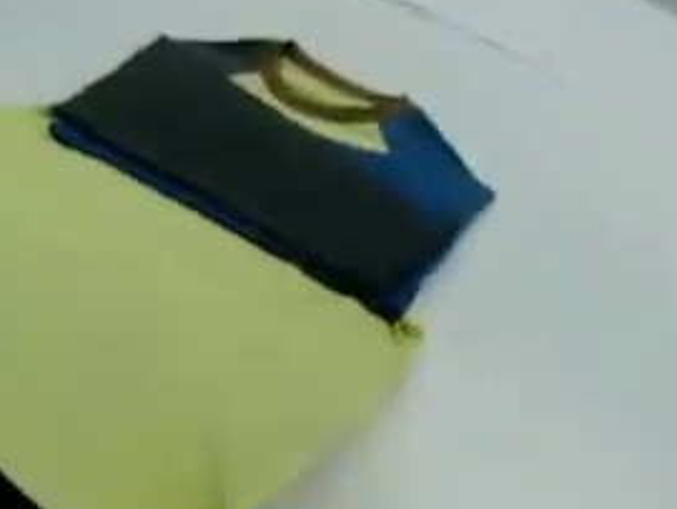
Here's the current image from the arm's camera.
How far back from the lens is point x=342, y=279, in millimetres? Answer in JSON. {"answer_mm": 307}
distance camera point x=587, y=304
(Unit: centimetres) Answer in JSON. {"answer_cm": 35.7}
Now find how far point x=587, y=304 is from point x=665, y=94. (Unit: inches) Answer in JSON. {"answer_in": 18.0}
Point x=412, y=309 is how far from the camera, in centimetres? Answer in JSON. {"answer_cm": 32.4}
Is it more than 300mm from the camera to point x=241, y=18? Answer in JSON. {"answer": true}
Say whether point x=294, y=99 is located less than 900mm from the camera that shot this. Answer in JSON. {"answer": true}
